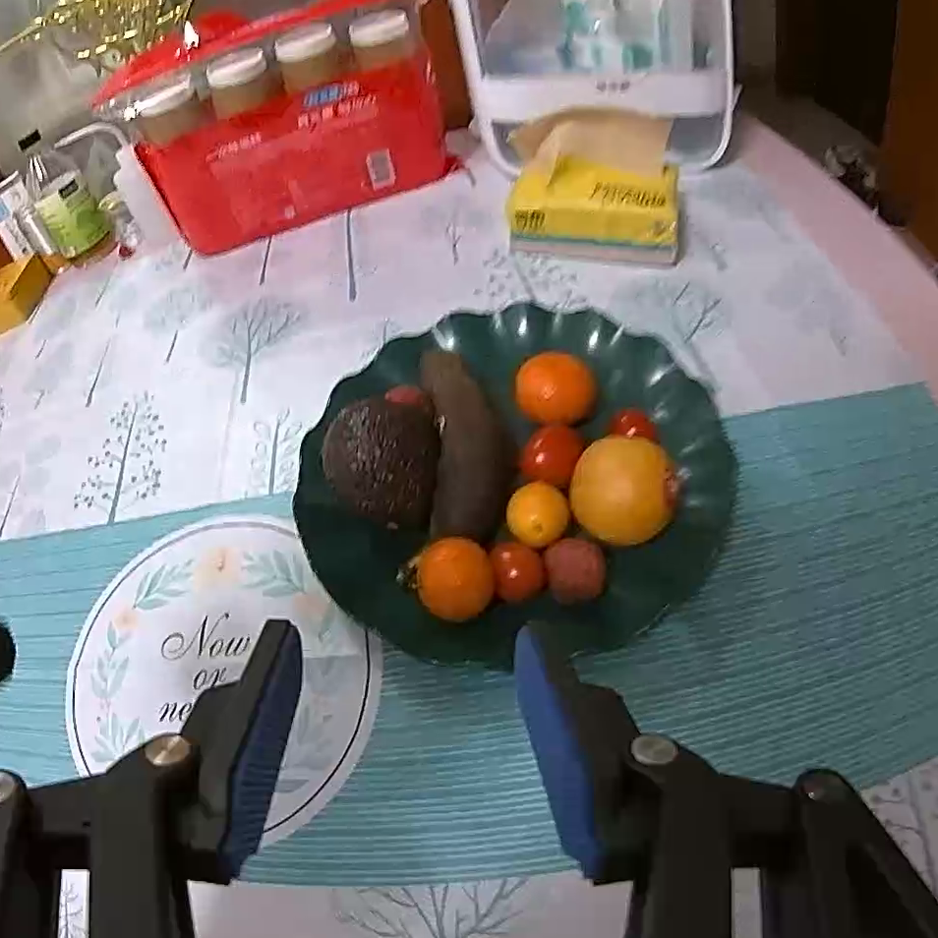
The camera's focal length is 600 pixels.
Query: If the image is cropped to the columns between its right edge and the avocado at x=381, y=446's center, is the lemon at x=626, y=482's center inside the crop?
Result: Yes
Query: Excluding the object nearer the right edge of the view, which one remains, the avocado or the lemon?
Result: The avocado
